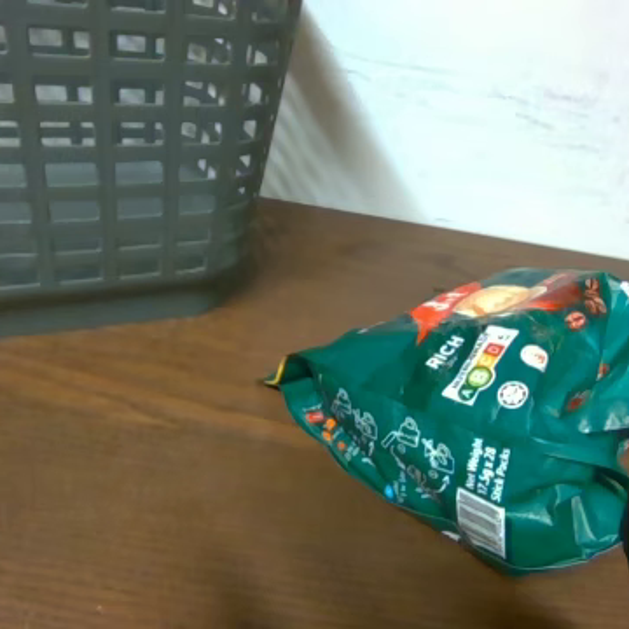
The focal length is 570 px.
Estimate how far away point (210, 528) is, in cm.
27.5
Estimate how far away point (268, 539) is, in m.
0.274
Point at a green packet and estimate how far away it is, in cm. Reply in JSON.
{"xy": [477, 402], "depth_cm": 24.3}
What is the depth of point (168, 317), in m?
0.409
